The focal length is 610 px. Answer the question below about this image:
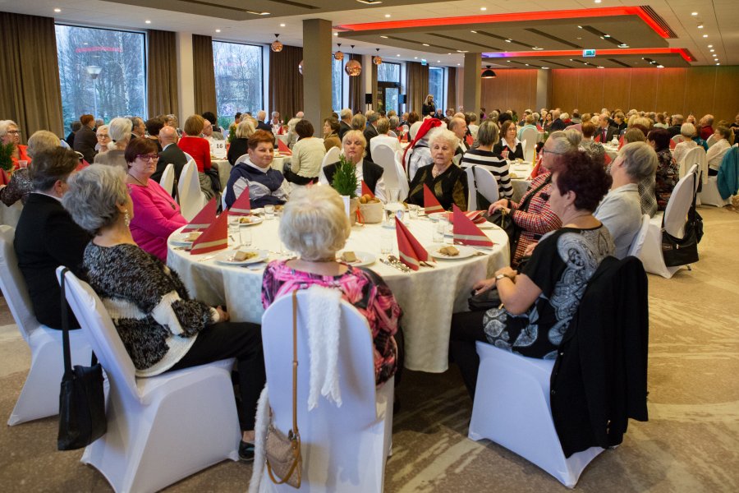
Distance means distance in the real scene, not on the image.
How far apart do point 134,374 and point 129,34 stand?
13793 mm

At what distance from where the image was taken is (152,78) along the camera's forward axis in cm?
1433

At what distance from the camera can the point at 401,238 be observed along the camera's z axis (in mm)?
2611

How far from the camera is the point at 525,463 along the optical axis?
103 inches

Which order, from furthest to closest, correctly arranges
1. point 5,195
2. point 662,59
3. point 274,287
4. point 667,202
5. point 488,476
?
point 662,59
point 667,202
point 5,195
point 488,476
point 274,287

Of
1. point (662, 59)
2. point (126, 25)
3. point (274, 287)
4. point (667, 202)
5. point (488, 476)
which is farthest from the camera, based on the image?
point (662, 59)

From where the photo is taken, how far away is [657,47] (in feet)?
54.7

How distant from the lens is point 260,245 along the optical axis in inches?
118

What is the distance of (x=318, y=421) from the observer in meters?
2.07

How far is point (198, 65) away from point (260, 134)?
11948 millimetres

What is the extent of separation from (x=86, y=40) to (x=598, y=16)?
10.6 meters

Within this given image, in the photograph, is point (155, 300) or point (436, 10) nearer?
point (155, 300)

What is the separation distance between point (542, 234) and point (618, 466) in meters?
1.51

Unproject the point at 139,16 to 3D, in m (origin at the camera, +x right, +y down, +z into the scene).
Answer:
(-4.48, -4.47, 11.92)

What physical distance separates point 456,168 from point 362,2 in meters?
6.03

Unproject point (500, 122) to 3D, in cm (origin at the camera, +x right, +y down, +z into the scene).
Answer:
(220, -207, 1028)

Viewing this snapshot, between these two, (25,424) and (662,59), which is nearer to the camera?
(25,424)

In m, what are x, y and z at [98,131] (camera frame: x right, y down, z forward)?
(-2.98, -1.26, 6.73)

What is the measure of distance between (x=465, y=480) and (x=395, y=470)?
0.29m

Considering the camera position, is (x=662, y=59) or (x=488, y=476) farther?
(x=662, y=59)

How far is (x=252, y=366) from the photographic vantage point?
2.50 metres

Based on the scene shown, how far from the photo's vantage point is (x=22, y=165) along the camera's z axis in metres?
5.44

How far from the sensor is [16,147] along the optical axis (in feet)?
19.3
